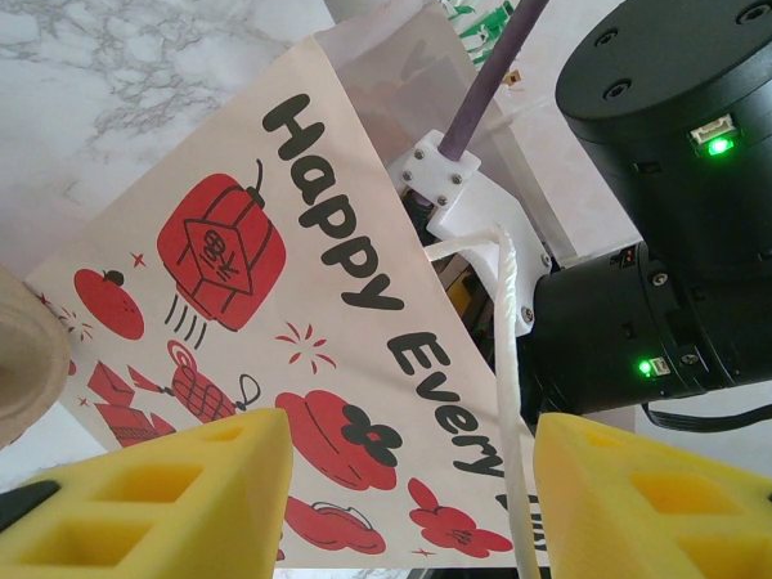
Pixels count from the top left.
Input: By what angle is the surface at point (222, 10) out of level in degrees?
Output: 0
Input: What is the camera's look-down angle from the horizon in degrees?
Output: 38
